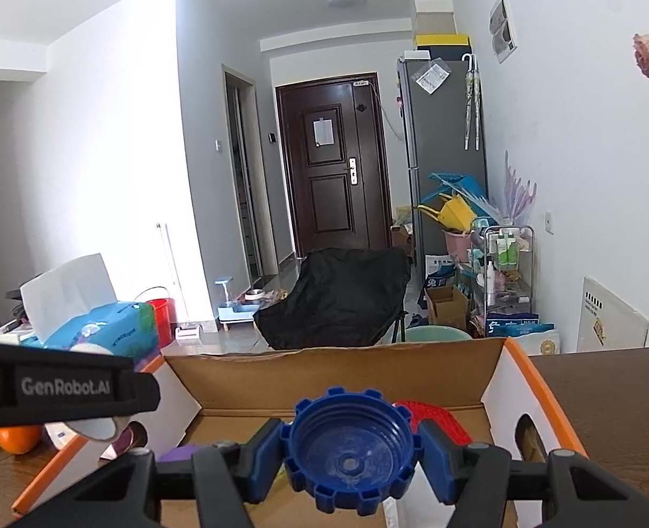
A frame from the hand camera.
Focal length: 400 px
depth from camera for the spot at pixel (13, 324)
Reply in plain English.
From where the picture was taken, the spot at pixel (13, 324) is about 38.5 cm away.
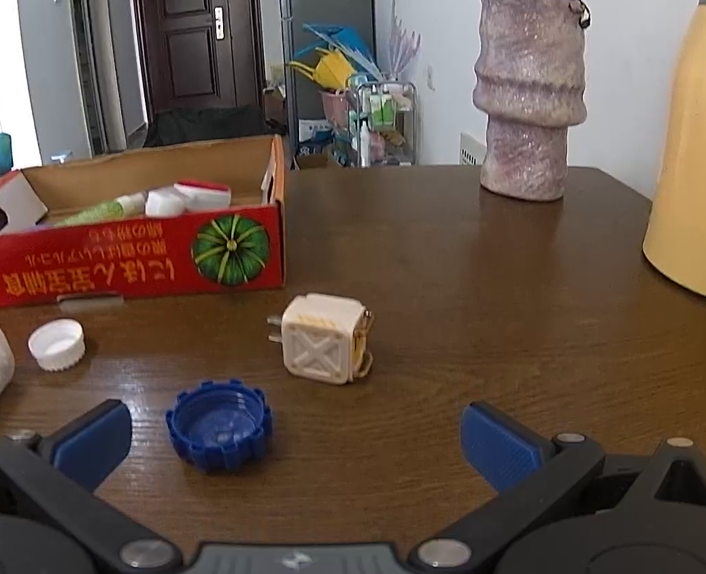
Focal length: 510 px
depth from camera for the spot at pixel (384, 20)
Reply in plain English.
From where the picture was taken, the spot at pixel (384, 20) is about 245.3 cm away.
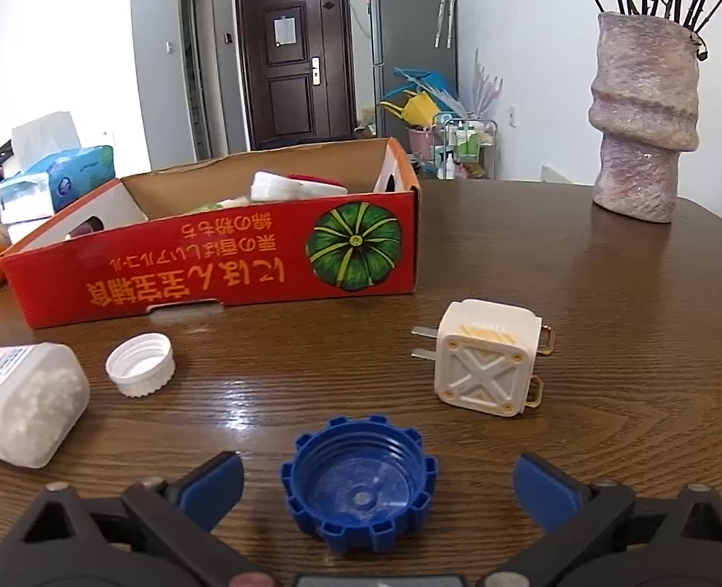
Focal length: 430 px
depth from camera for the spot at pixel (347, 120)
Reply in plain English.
From where the picture was taken, the spot at pixel (347, 120) is about 442.4 cm away.
